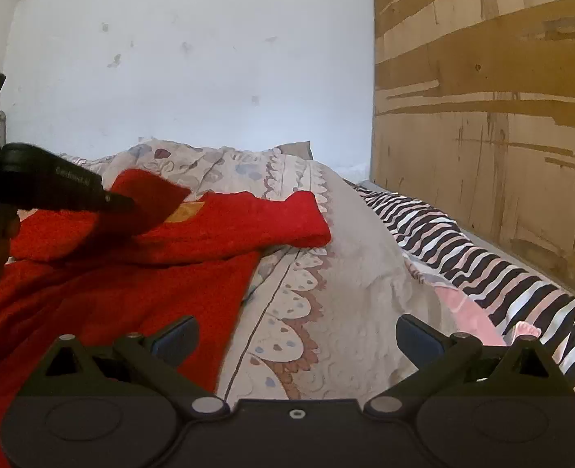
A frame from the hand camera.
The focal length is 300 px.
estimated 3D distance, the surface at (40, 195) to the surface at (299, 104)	142.6 cm
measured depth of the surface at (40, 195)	14.4 cm
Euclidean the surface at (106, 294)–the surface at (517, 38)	88.4 cm
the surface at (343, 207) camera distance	53.5 cm
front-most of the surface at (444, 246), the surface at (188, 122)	the surface at (444, 246)
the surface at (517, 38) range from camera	44.7 cm
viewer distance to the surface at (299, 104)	141.4 cm
